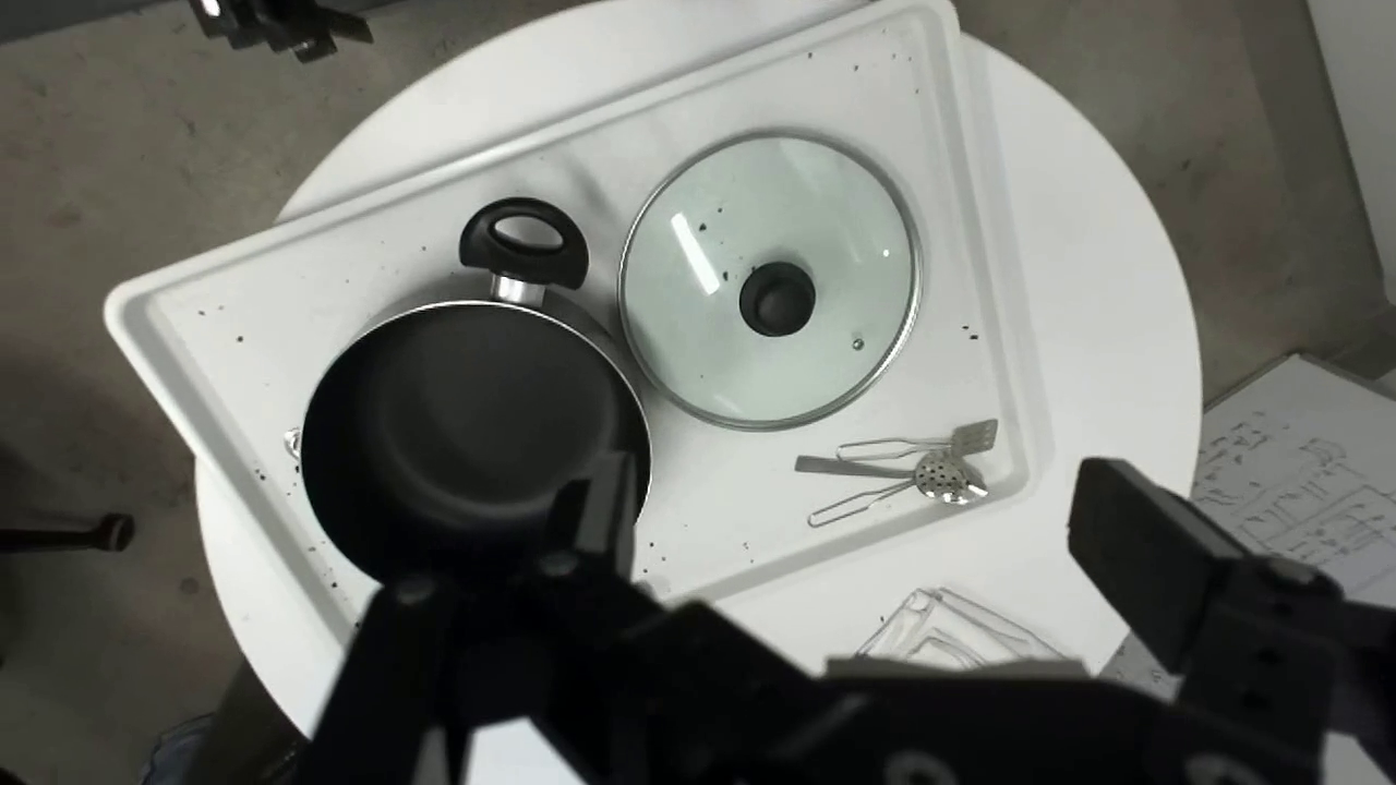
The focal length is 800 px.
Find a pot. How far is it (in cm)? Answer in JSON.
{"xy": [472, 410], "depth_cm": 66.8}
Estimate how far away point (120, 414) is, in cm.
141.4
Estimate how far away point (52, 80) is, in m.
1.213
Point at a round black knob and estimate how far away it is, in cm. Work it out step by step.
Location: (778, 290)
Opposite edges: (739, 299), (815, 299)
Size in the image = 815 − 739 = 76 px
Actual size ≈ 6.2 cm
Distance = focal length × actual size ÷ size in the image = 800 × 6.2 ÷ 76 = 65.3 cm
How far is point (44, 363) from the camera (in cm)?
136.6
